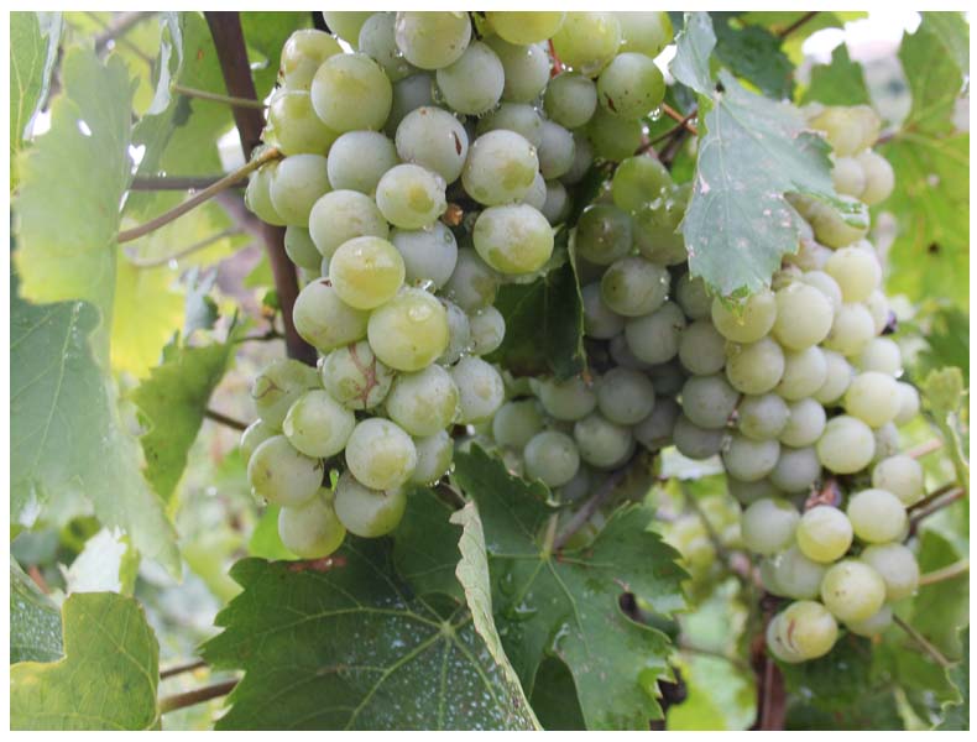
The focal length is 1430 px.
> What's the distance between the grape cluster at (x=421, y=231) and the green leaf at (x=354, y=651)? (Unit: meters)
0.105 metres
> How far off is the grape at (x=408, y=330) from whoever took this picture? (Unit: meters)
0.293 metres
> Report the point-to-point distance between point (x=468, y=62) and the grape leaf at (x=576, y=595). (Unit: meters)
0.131 metres
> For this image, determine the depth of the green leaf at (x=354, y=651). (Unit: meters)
0.342 metres
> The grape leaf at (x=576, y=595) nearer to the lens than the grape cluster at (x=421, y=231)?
No
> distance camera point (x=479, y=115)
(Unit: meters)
0.314 metres
